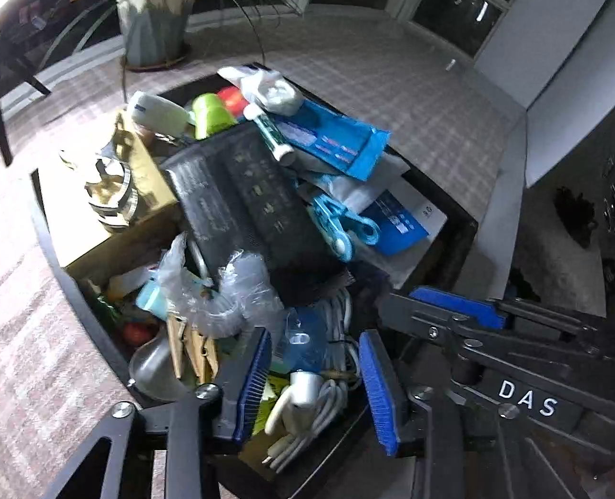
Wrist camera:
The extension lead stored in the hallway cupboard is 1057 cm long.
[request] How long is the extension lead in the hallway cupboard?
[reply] 1057 cm
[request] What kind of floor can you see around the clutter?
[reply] A pale patterned floor, like carpet or tile
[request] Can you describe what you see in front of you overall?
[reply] A black bin packed with mixed household items sits in front of my gripper, including a dark pouch, blue packets, a blue clip, clothespins and a coiled white cable. Behind it are a patterned floor and a potted plant's container. My black gripper with blue pads on its fingers reaches in from the bottom.
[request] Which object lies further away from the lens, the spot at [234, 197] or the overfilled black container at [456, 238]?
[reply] The overfilled black container at [456, 238] is deeper.
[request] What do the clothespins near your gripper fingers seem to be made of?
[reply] Light-coloured wood
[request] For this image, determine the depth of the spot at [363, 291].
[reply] I'd estimate 21.5 cm.
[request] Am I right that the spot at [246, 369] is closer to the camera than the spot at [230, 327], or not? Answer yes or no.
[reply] yes
